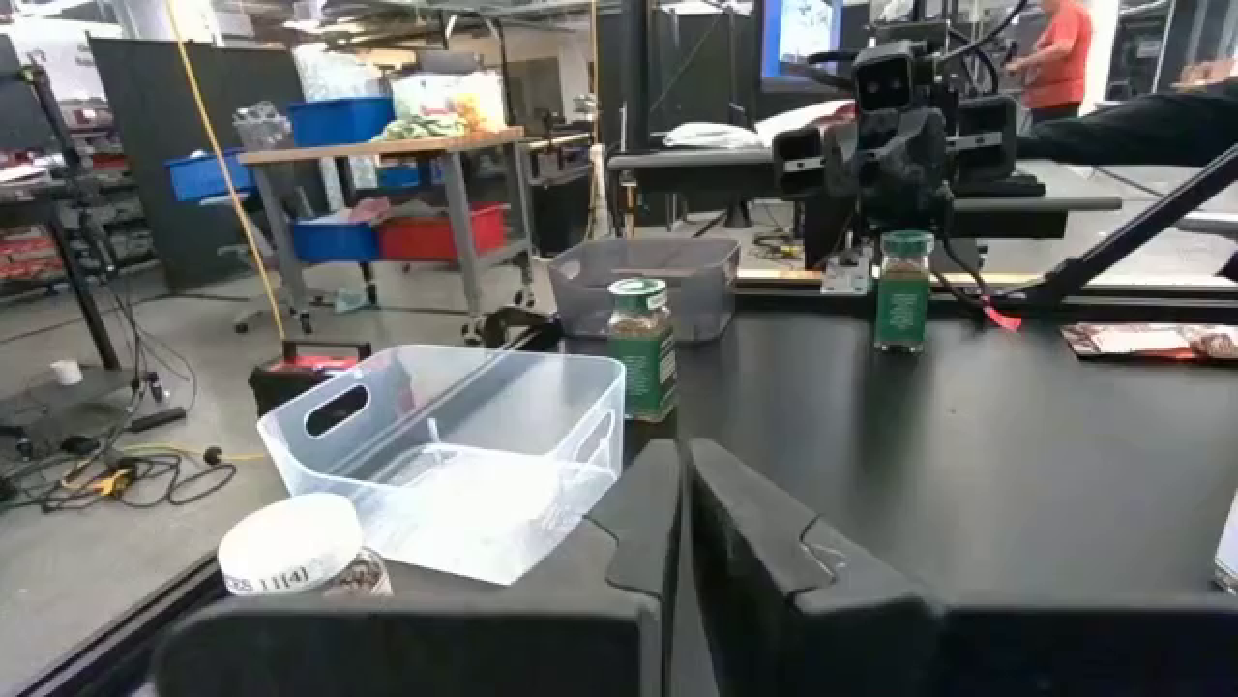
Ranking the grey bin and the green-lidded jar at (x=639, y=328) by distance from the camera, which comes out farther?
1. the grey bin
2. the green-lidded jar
1
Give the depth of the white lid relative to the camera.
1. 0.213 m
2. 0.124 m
1
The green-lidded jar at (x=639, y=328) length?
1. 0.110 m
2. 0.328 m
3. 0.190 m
1
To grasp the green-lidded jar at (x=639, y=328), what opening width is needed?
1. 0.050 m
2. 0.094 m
1
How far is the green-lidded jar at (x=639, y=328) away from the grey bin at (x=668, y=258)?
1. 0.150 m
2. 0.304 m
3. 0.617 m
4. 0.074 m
2
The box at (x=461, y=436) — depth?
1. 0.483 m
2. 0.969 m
1
